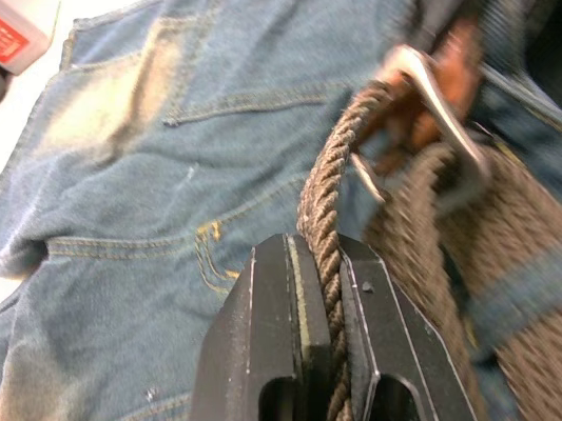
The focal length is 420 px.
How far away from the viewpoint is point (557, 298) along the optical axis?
0.099 m

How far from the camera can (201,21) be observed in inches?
13.64

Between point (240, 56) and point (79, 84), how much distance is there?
0.245m

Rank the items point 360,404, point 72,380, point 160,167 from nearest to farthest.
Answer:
point 360,404 < point 72,380 < point 160,167

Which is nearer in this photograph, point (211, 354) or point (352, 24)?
point (211, 354)

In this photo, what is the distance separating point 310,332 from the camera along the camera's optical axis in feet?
0.207

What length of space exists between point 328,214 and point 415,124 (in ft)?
0.157

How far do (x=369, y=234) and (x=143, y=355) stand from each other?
0.448 feet

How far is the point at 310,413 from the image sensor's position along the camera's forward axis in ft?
0.200

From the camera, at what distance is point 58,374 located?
201 millimetres

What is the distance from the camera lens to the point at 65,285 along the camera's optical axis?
9.23 inches

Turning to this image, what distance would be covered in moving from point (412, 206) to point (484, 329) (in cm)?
3.8

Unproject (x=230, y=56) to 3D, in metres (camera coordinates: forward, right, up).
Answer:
(0.294, -0.035, 0.108)

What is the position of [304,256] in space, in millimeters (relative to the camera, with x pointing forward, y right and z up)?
(77, 4, -8)

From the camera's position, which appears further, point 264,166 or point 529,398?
point 264,166

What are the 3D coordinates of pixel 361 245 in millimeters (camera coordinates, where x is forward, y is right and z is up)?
(82, 16, -7)

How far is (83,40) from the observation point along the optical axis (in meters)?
0.505

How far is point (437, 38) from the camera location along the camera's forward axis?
0.131 m

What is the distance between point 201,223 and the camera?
0.222 metres

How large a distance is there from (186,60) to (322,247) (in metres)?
0.293

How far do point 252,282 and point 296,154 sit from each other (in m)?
0.153

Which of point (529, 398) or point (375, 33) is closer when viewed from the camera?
point (529, 398)

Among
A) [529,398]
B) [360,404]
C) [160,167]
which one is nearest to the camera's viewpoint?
[360,404]
